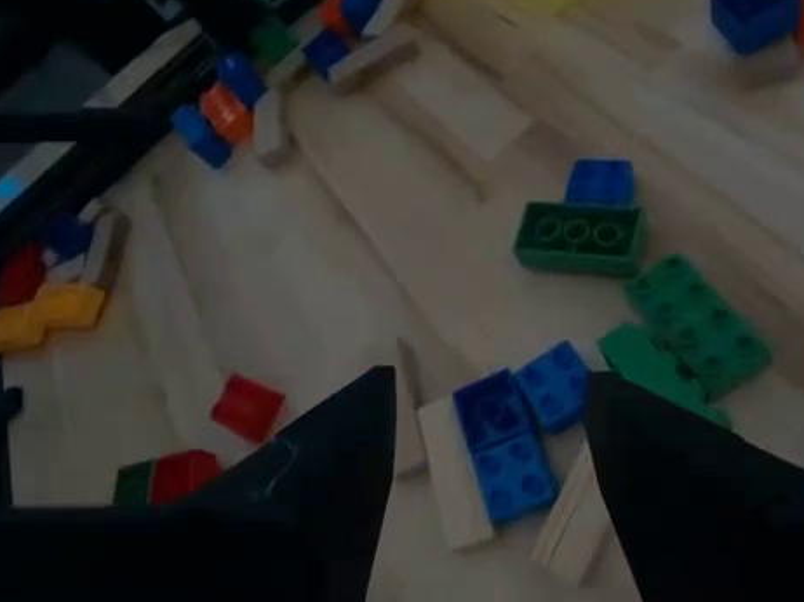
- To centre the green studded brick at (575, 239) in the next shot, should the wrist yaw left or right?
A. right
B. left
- A. right
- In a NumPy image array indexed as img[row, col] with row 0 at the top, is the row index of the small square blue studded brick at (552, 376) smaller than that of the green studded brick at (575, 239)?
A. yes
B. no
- B. no
